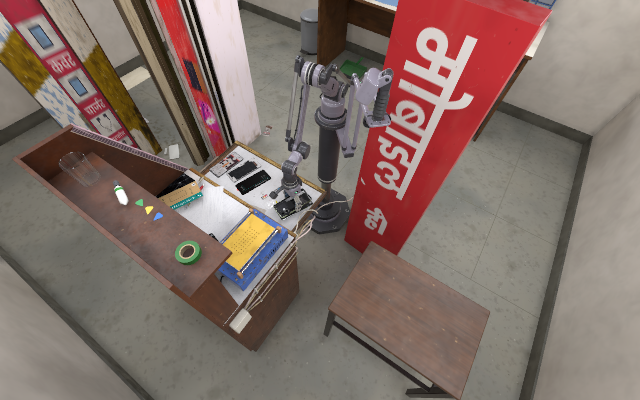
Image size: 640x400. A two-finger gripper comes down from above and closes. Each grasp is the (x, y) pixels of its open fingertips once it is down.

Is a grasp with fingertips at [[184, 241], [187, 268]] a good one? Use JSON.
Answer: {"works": true}

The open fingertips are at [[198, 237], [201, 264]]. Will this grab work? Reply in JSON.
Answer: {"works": false, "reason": "slips"}

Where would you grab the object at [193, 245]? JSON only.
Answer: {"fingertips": [[175, 264], [202, 243]]}

